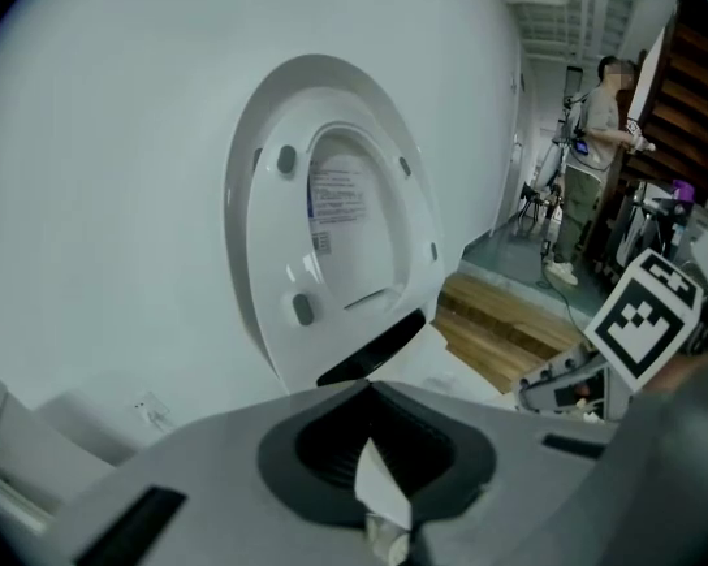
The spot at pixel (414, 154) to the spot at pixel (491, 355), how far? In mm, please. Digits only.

940

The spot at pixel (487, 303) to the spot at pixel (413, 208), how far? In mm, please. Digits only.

945

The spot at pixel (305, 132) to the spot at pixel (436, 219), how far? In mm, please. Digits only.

303

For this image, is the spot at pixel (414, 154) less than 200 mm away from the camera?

no

